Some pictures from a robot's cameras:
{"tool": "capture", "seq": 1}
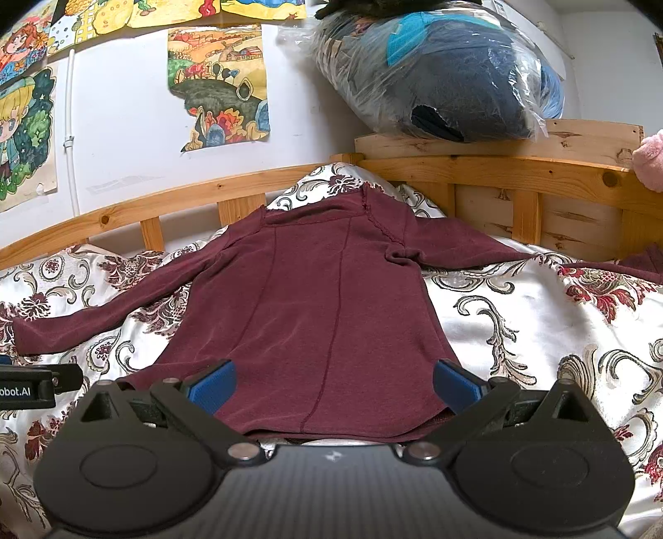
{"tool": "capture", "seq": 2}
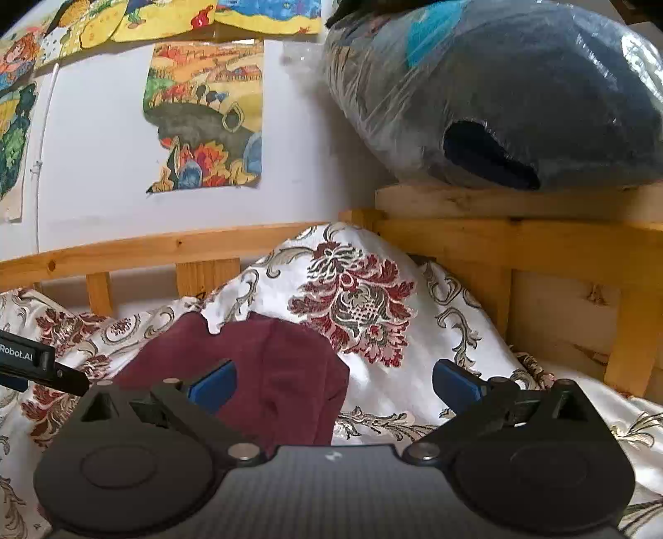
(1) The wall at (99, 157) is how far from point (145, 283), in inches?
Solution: 12in
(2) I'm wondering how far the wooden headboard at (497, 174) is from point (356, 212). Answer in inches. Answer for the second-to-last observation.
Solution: 10in
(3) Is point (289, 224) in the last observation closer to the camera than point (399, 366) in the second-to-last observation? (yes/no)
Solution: No
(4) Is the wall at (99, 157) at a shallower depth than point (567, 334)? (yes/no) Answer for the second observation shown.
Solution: No
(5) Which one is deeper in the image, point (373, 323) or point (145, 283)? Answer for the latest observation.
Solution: Point (145, 283)
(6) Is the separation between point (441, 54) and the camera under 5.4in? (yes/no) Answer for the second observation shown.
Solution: No
